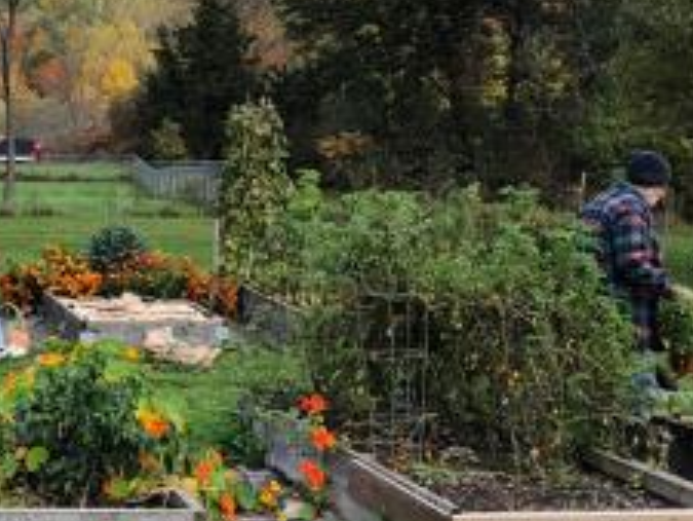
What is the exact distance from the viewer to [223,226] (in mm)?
16096

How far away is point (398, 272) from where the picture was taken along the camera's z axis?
26.3 ft

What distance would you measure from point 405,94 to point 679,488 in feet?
78.9

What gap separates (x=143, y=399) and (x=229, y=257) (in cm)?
924

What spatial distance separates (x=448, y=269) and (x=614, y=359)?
2.83ft

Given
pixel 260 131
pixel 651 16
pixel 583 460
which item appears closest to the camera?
pixel 583 460

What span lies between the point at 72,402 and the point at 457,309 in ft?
6.23

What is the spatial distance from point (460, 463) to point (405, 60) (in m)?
23.3

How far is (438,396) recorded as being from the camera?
7.91 meters

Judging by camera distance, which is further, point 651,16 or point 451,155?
point 451,155

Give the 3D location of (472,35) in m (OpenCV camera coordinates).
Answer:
(2.23, -3.98, 30.39)

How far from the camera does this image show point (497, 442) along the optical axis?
25.4 ft

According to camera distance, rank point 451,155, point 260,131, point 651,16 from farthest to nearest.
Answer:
point 451,155
point 651,16
point 260,131

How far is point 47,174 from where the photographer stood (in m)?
56.1

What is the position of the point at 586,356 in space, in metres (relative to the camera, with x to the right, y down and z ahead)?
(1.09, 0.43, 7.77)

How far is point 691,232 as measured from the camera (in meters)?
28.4

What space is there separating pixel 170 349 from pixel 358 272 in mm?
4409

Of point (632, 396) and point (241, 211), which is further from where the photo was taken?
point (241, 211)

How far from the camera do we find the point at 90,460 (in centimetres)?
672

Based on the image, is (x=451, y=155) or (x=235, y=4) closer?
(x=451, y=155)

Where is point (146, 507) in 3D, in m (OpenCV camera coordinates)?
(-0.77, 0.95, 6.63)

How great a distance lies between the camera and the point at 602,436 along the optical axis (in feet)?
25.5

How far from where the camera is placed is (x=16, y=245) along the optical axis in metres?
25.5
